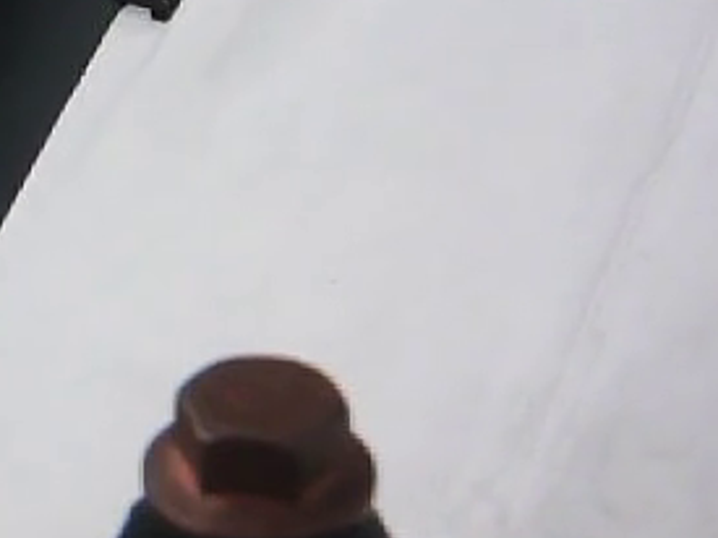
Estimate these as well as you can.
The range from the camera to the point at (x=560, y=304) is 50 cm.
The nearer to the camera, of the point at (x=361, y=79) and the point at (x=460, y=390), is the point at (x=460, y=390).
The point at (x=343, y=160) lies at roughly 60 cm from the camera.
The distance between the lens and the point at (x=583, y=474) is 46 cm.
The range from the camera to the point at (x=61, y=507) is 62 cm.
